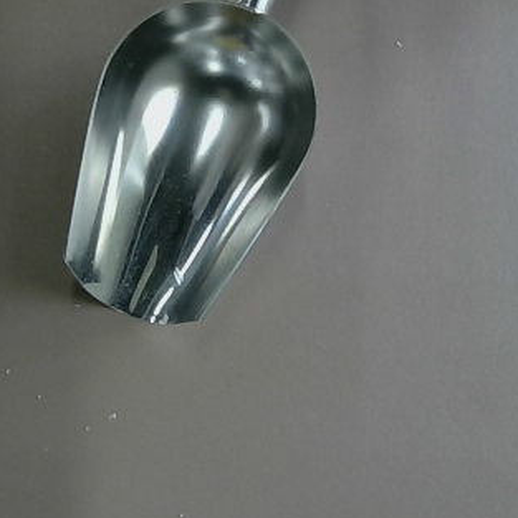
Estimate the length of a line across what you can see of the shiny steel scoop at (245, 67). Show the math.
True span ≈ 8.3 cm
Endpoints: (130, 34), (313, 87)
Span in the image = √((313 − 130)² + (87 − 34)²) = 191 px
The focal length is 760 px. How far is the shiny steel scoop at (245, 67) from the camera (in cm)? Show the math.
Distance from the camera = focal length × true span ÷ span in the image = 760 × 8.3 ÷ 191 = 33.0 cm
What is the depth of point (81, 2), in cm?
37.9
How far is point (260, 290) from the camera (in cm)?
36.5
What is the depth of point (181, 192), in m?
0.347
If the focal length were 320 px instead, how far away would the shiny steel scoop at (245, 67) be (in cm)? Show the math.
Distance from the camera = focal length × true span ÷ span in the image = 320 × 8.3 ÷ 191 = 13.9 cm
